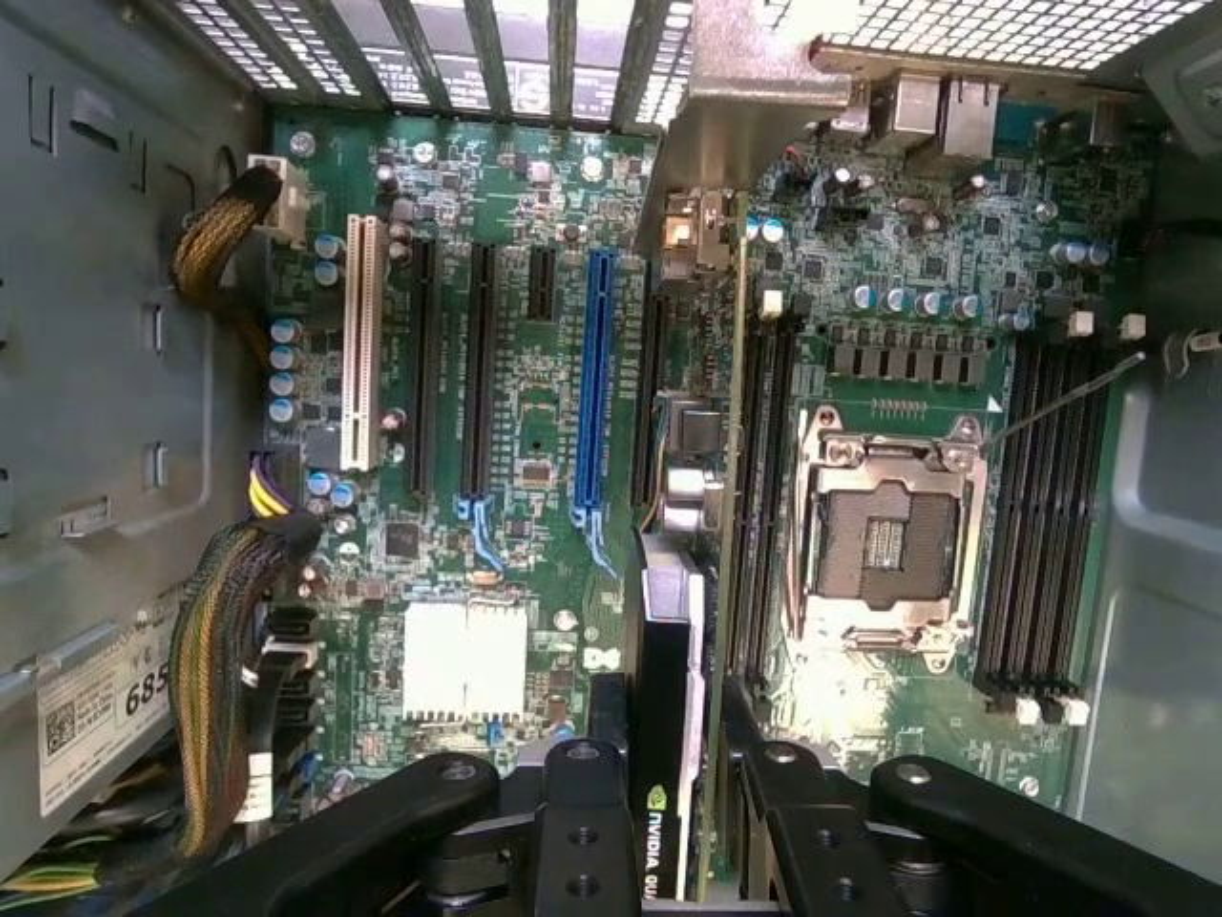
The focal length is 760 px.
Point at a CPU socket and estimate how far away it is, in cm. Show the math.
Location: (888, 507)
Opposite edges: (878, 649), (894, 436)
Apparent size = √((894 - 878)² + (649 - 436)²) = 214 px
Actual size ≈ 8.3 cm
Distance from the camera = focal length · actual size / apparent size = 760 · 8.3 / 214 = 29.5 cm
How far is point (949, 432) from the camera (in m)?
0.29
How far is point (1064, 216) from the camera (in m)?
0.28
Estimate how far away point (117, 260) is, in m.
0.19
